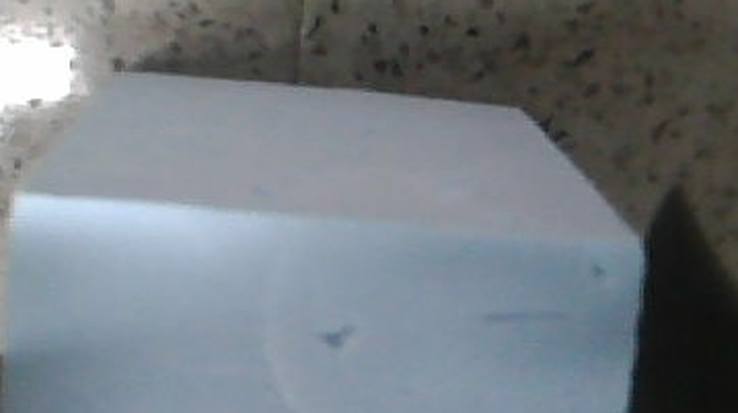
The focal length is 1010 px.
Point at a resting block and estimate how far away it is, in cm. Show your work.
Location: (319, 327)
Edges: (2, 328), (631, 357)
Size in the image = √((631 − 2)² + (357 − 328)²) = 630 px
Physical size ≈ 5.9 cm
Depth = focal length × physical size ÷ size in the image = 1010 × 5.9 ÷ 630 = 9.5 cm
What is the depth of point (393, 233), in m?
0.10
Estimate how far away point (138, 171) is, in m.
0.10
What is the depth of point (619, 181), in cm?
15.4
